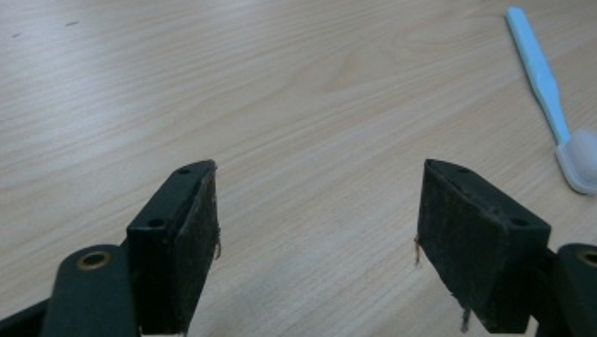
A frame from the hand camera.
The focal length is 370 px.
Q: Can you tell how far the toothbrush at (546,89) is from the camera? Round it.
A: 20 centimeters
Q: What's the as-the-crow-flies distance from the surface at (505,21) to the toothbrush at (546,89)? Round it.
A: 11 centimeters
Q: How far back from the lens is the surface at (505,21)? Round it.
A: 28 centimeters
